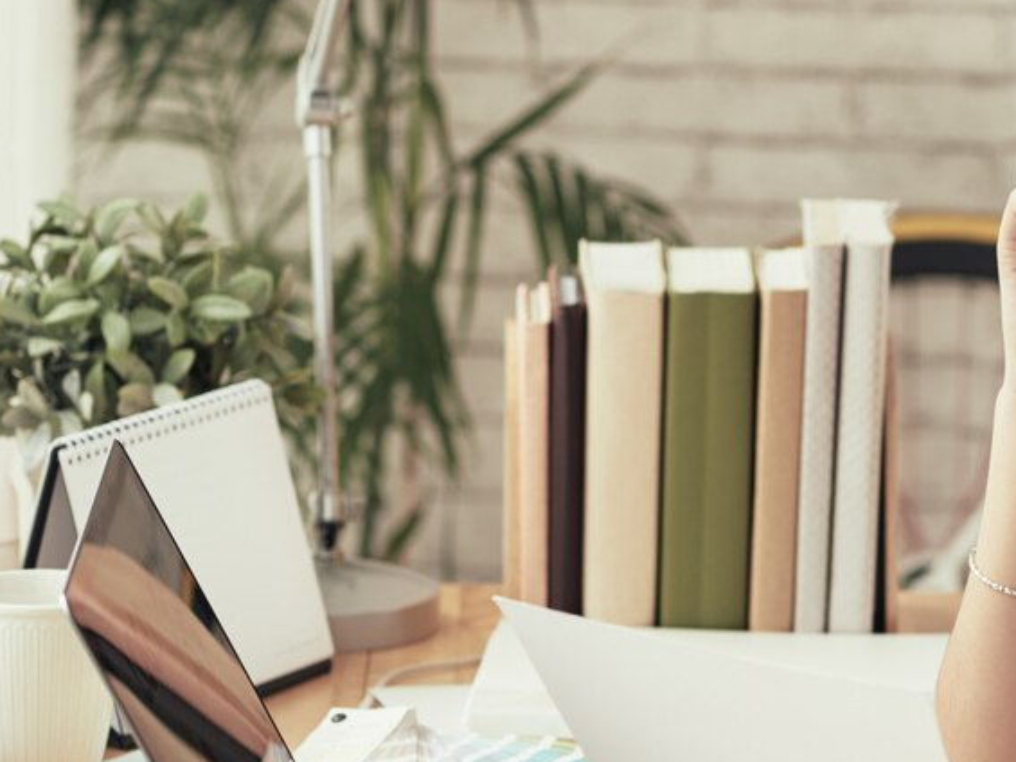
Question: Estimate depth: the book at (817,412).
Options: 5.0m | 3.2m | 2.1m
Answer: 2.1m

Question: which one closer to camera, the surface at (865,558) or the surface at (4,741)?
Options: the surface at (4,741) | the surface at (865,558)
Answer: the surface at (4,741)

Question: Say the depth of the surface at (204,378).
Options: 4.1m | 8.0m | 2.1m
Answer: 2.1m

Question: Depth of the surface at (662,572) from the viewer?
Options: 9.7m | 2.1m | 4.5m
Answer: 2.1m

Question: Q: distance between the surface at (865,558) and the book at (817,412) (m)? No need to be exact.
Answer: 0.1m

